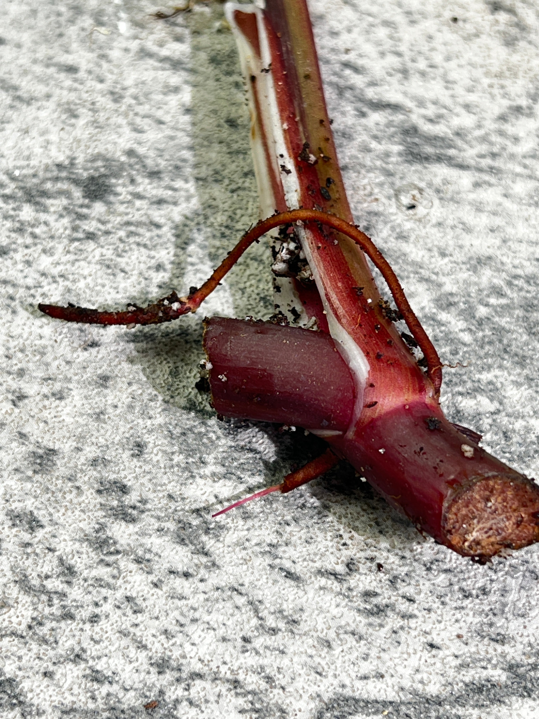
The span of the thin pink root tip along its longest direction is 13 millimeters.
